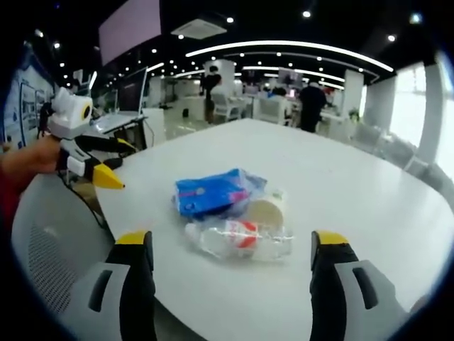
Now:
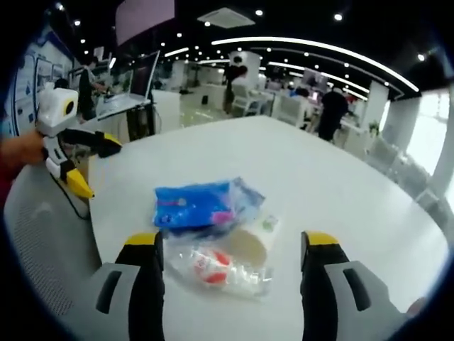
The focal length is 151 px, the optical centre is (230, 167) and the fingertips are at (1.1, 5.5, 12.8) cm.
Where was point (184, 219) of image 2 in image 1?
[206, 204]
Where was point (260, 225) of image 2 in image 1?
[271, 196]
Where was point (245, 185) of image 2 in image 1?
[247, 173]
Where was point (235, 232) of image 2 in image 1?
[251, 205]
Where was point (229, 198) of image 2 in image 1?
[241, 181]
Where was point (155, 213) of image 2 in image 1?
[178, 204]
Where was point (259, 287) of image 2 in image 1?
[283, 248]
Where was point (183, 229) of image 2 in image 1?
[205, 213]
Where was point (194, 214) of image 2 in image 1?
[213, 198]
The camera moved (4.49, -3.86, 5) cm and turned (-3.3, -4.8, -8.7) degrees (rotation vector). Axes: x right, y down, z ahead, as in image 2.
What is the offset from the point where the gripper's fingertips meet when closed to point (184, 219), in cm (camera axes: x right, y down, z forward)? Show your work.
Match in image 1: (206, 204)
Lens distortion: too large to triangulate
Depth by eye ≈ 22.4 cm
Right of the camera ≈ -7.4 cm
Down from the camera ≈ 8.4 cm
From the fingertips = (right, down, depth) − fingertips = (-7.4, 8.4, 22.4) − (1.1, 5.5, 12.8) = (-8.5, 2.9, 9.6) cm
Between the fingers? no
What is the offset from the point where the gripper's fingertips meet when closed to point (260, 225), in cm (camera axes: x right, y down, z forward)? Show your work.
Match in image 1: (271, 196)
Lens distortion: too large to triangulate
Depth by eye ≈ 21.8 cm
Right of the camera ≈ 4.7 cm
Down from the camera ≈ 8.9 cm
From the fingertips = (right, down, depth) − fingertips = (4.7, 8.9, 21.8) − (1.1, 5.5, 12.8) = (3.6, 3.4, 9.0) cm
Between the fingers? no
